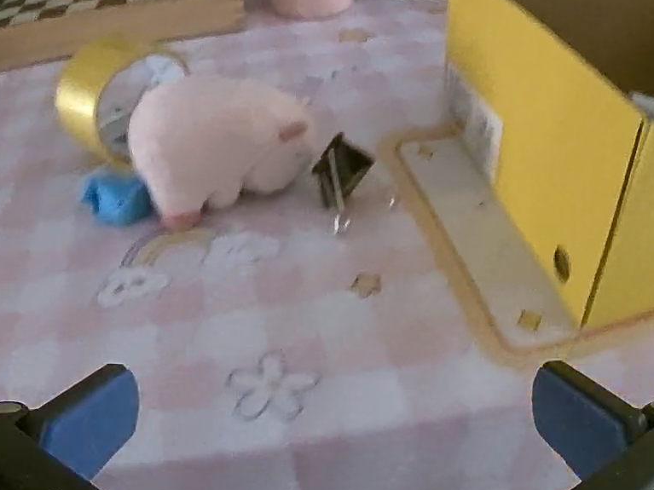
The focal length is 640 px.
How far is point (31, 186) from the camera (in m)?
0.406
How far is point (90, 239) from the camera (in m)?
0.360
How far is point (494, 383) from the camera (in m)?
0.274
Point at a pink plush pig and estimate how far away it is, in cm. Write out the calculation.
Pixel: (221, 148)
Opposite edges: (133, 169), (307, 104)
Apparent size = sqrt((307 - 133)**2 + (169 - 104)**2) = 186 px
Actual size ~ 10.7 cm
Depth = focal length * actual size / apparent size = 640 * 10.7 / 186 = 36.8 cm
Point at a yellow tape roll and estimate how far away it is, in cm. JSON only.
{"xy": [97, 93], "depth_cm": 36.2}
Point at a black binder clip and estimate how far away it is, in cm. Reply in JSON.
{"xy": [340, 174], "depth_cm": 35.5}
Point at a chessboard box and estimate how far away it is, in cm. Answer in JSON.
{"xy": [106, 12], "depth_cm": 55.7}
